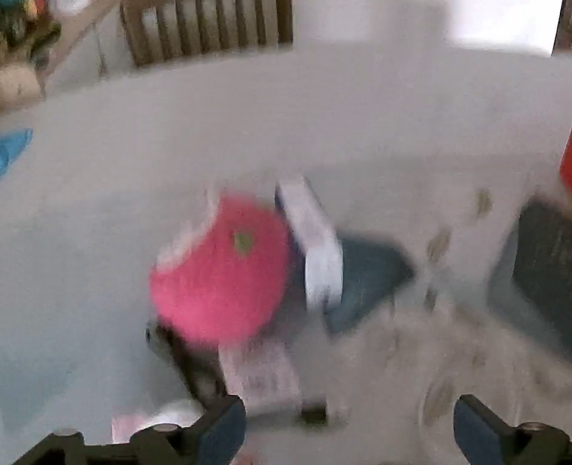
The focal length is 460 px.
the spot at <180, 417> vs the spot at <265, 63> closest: the spot at <180, 417>
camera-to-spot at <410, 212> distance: 14.3 inches
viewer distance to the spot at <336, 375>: 10.7 inches
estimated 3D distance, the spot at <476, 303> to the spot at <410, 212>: 4.0 inches
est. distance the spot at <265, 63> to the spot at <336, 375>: 18.2 inches
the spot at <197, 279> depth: 9.9 inches
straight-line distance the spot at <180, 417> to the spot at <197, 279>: 3.5 inches
